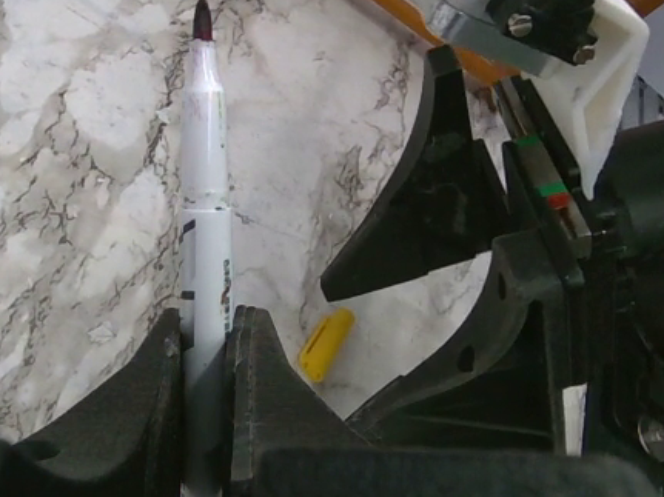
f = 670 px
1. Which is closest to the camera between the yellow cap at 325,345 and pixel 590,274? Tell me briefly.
Closer: pixel 590,274
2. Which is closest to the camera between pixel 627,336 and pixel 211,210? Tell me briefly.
Closer: pixel 211,210
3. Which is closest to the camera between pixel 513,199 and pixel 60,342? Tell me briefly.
Closer: pixel 513,199
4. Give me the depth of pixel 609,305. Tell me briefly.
Roughly 8.7 inches from the viewpoint.
